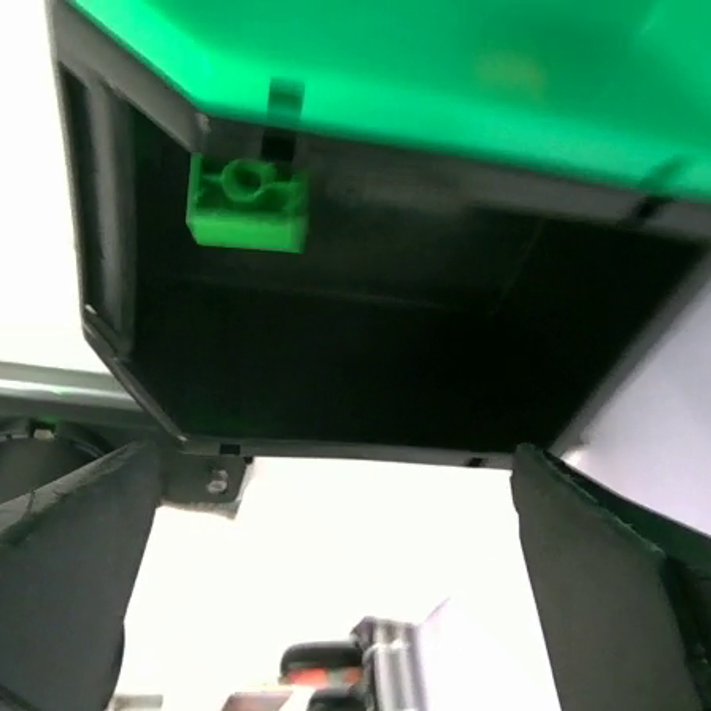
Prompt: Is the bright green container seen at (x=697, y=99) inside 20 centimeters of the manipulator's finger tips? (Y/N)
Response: Y

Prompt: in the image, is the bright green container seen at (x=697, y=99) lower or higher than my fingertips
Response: higher

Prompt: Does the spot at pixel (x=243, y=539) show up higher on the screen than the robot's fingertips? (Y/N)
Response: N

